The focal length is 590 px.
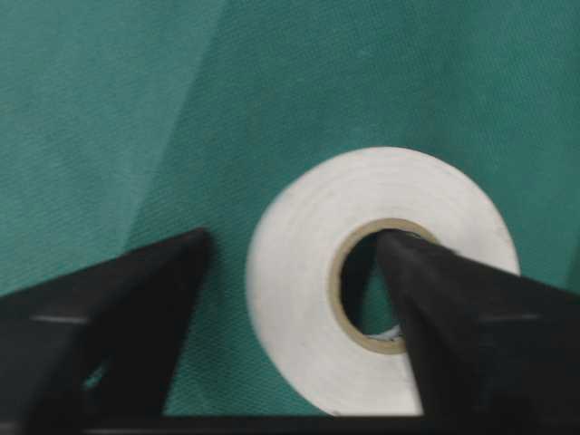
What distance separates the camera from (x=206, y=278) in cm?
16.9

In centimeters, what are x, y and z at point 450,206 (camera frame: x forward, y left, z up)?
(16.2, -4.5, 0.5)

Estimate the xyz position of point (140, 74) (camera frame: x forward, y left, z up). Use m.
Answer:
(0.167, 0.042, 0.043)

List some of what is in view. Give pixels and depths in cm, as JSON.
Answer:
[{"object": "white tape", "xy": [299, 300], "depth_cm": 15.4}]

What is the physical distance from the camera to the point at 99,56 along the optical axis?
165 millimetres

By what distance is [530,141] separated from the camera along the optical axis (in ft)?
0.627

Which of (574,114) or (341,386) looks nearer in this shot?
(341,386)

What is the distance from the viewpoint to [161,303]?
4.83 inches

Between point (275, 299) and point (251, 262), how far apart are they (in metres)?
0.012

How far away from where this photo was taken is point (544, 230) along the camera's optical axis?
7.51 inches

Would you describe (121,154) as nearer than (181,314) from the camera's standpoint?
No

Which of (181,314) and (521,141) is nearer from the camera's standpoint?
(181,314)

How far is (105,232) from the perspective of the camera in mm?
164

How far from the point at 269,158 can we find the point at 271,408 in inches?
2.88

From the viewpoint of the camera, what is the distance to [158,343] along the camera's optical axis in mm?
127

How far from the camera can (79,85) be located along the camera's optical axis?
0.164 metres

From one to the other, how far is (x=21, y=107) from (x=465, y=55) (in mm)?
134

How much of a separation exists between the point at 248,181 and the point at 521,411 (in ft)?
0.361
